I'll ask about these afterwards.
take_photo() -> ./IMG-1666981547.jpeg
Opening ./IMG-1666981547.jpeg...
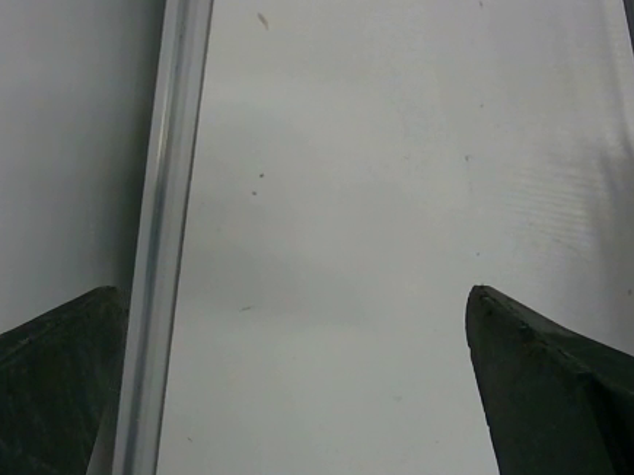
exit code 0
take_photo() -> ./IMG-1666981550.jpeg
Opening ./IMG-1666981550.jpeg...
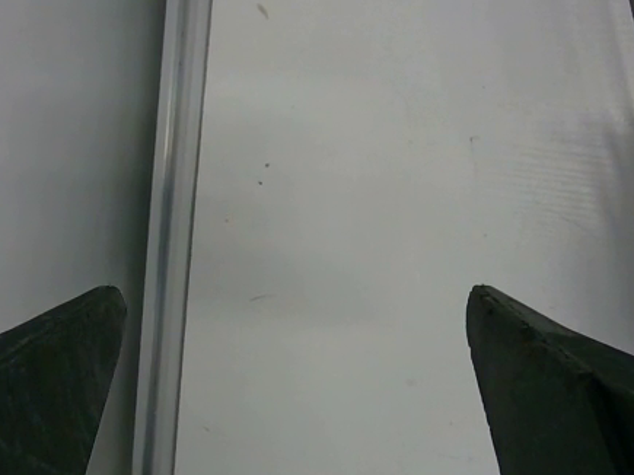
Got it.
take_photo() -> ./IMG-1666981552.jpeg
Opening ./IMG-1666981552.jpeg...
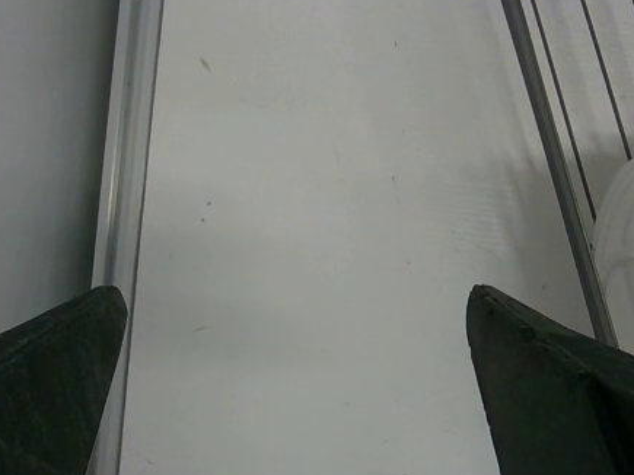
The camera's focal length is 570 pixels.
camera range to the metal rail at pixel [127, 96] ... 43.2 cm
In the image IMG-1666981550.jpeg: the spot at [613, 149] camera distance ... 32.8 cm
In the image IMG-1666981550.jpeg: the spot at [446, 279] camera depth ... 35.7 cm
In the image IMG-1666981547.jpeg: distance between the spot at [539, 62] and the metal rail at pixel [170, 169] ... 25.0 cm
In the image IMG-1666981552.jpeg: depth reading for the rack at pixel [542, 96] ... 37.5 cm
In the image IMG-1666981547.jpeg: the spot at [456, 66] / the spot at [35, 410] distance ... 30.7 cm
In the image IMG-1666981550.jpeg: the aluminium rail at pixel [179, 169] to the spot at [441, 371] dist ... 22.4 cm
